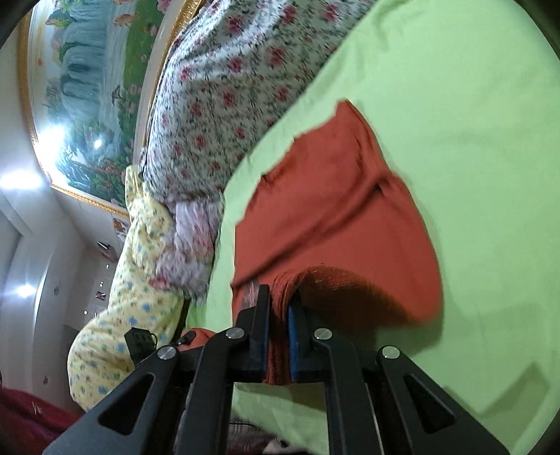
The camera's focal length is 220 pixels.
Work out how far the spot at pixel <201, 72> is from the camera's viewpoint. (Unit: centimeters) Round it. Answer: ~43 cm
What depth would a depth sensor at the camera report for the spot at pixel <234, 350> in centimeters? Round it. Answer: ~7 cm
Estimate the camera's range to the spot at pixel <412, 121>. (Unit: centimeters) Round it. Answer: ~22 cm
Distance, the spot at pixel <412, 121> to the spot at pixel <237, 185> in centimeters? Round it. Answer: ~58 cm
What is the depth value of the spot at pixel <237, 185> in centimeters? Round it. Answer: ~71 cm
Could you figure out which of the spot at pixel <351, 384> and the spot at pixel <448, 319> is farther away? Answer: the spot at pixel <448, 319>
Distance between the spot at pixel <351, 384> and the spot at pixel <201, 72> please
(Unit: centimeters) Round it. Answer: ~61 cm
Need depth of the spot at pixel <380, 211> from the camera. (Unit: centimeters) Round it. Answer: ~24 cm
